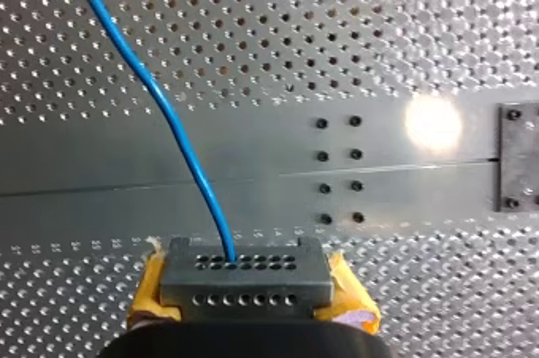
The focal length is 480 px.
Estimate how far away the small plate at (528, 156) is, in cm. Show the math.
True size ~ 10.0 cm
Edges: (526, 211), (528, 102)
Size in the image = sqrt((528 - 526)**2 + (211 - 102)**2) = 109 px
Depth = focal length * true size / size in the image = 480 * 10.0 / 109 = 44.0 cm
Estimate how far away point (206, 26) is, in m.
0.43
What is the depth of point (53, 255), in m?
0.47
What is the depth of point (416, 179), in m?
0.45
